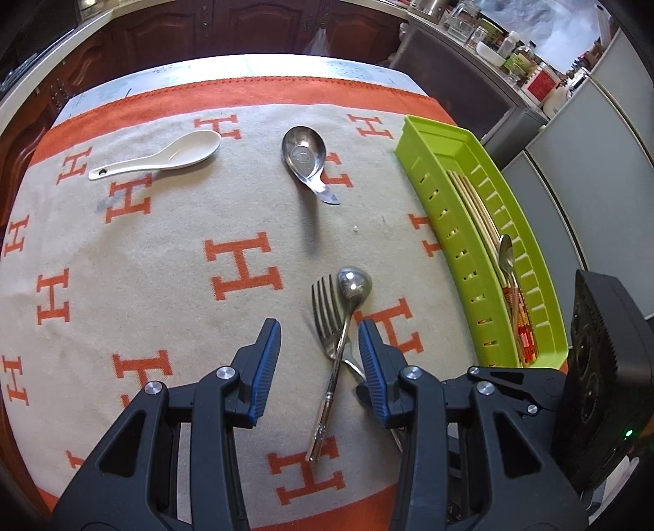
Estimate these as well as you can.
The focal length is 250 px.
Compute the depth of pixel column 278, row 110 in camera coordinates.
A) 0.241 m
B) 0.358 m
A)

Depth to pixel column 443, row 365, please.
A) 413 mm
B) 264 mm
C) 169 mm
C)

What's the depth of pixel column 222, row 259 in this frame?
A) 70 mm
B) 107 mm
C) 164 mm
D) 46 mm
C)

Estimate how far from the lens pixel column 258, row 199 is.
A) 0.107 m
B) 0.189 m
B)

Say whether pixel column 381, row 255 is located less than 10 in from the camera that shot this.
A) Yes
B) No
A)

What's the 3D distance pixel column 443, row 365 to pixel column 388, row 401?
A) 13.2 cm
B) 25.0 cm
A)

